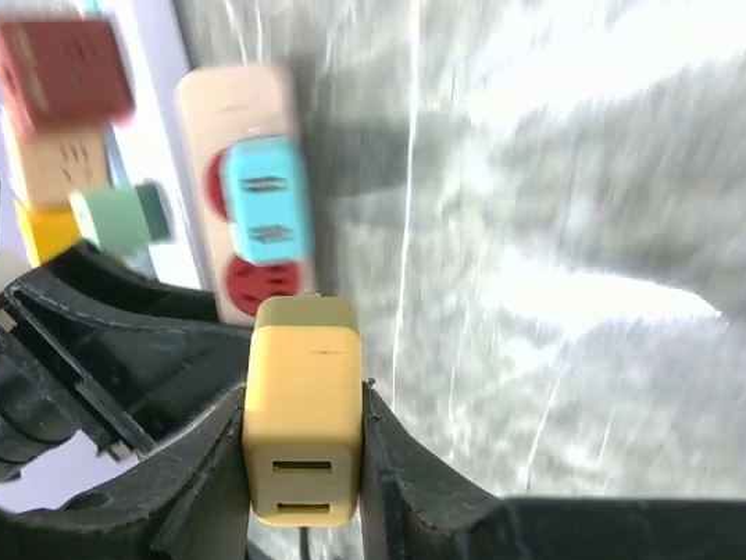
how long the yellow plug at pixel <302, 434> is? Approximately 5.6 centimetres.
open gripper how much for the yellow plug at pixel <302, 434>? Approximately 2.5 centimetres.
